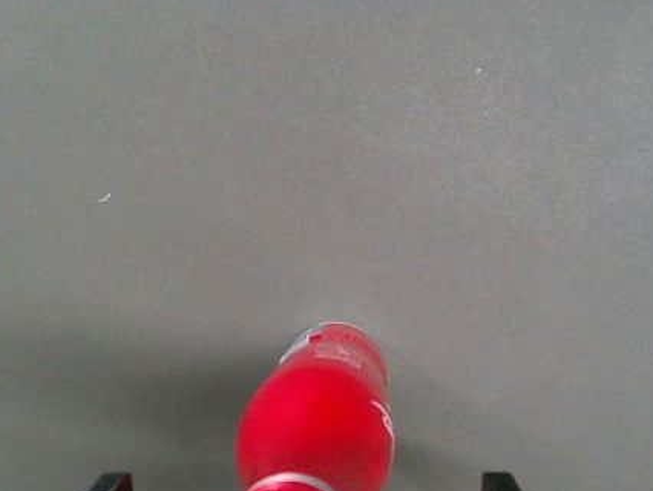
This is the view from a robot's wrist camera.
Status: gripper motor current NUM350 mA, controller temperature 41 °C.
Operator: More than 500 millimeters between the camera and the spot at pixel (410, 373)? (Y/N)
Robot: N
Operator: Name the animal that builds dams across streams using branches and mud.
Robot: Beavers build dams across streams using branches and mud.
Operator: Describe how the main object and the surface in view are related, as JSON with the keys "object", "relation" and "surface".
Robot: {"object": "red bottle", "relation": "on", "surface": "grey surface"}
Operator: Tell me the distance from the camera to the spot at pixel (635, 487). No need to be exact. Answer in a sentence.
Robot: The spot at pixel (635, 487) is at a depth of 283 millimeters.
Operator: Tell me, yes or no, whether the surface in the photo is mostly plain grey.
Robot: Yes, mostly plain grey.
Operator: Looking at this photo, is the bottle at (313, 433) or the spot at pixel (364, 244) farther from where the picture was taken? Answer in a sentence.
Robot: Between the bottle at (313, 433) and the spot at pixel (364, 244), the greater distance from the camera belongs to the spot at pixel (364, 244).
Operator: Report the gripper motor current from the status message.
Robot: NUM350 mA
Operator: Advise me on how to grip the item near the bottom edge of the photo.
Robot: Grip its sides gently but firmly.
